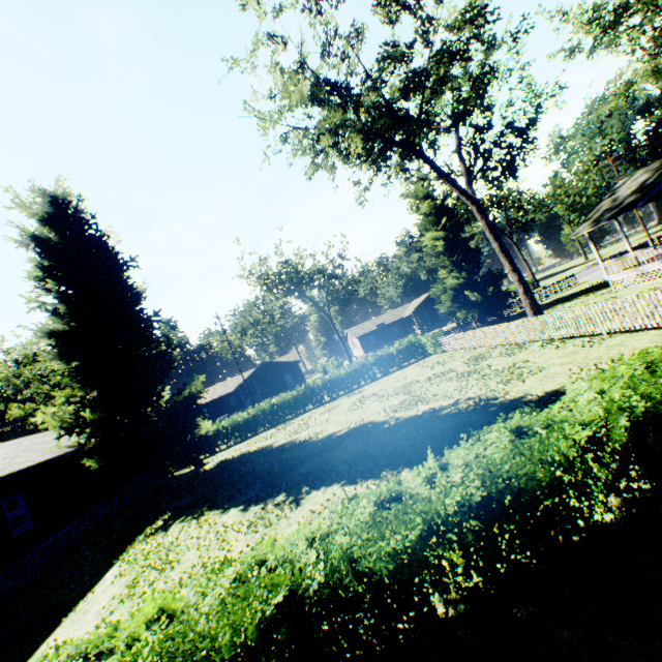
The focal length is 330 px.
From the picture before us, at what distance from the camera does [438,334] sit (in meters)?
28.0

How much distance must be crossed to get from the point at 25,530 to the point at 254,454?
1016 cm

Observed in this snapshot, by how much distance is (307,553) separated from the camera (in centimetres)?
431

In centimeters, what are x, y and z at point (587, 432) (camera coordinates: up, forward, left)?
(-125, 407, -315)

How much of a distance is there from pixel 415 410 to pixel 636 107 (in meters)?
103

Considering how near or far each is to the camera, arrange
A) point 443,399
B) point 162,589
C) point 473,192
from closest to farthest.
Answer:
point 162,589 → point 443,399 → point 473,192

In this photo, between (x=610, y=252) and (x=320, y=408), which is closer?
(x=320, y=408)

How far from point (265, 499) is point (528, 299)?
55.2 ft

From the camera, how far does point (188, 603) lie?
407cm

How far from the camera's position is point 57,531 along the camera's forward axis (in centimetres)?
1574

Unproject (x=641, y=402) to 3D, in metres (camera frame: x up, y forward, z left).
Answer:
(-0.92, 4.25, -3.99)

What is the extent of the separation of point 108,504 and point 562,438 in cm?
2440

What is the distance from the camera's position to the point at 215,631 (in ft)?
11.5

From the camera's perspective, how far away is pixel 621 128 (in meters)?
73.2

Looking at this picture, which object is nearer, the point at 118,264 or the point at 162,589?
the point at 162,589

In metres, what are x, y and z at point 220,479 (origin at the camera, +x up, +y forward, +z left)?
(-7.69, 17.14, 5.70)

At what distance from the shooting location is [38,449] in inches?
694

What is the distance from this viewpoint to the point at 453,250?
103ft

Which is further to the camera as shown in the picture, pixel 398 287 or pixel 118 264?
pixel 398 287

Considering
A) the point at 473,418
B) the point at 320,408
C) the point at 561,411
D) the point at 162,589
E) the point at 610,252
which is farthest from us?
the point at 610,252

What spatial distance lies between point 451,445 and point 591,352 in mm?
7153

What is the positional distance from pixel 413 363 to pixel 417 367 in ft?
10.7

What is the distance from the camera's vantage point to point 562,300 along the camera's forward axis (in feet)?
92.5
